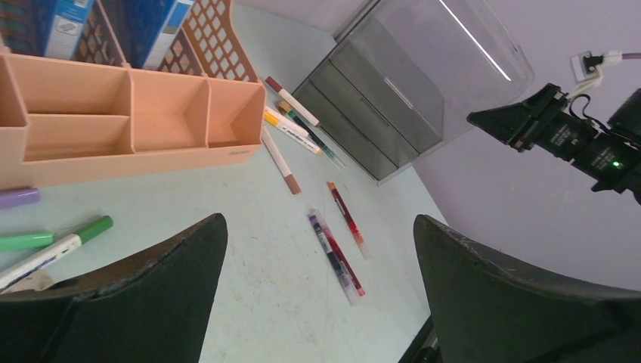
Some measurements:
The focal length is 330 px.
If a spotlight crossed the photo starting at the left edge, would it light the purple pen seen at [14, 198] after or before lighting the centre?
before
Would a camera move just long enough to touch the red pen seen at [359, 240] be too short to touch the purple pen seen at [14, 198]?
no
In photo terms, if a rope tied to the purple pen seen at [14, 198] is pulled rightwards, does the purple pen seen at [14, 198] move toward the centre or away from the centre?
toward the centre
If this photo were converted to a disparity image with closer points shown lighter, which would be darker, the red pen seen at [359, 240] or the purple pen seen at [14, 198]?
the red pen
